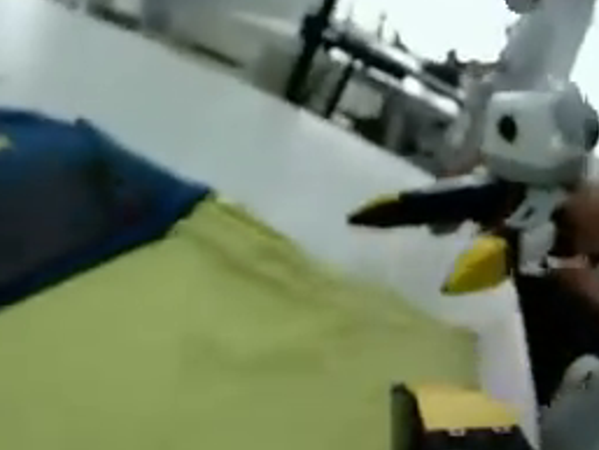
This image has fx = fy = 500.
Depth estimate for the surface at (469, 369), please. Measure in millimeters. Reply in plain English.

From where the picture was taken, the surface at (469, 369) is about 339 millimeters away.

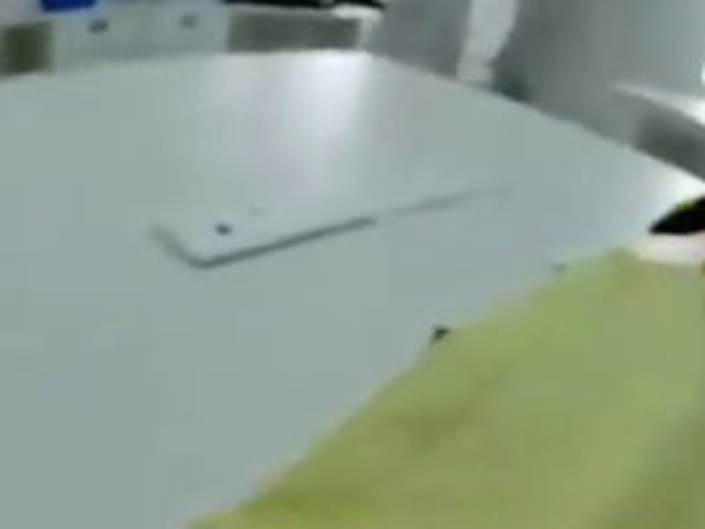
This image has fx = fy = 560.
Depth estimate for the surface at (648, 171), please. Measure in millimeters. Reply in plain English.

From where the picture was taken, the surface at (648, 171) is about 672 millimeters away.

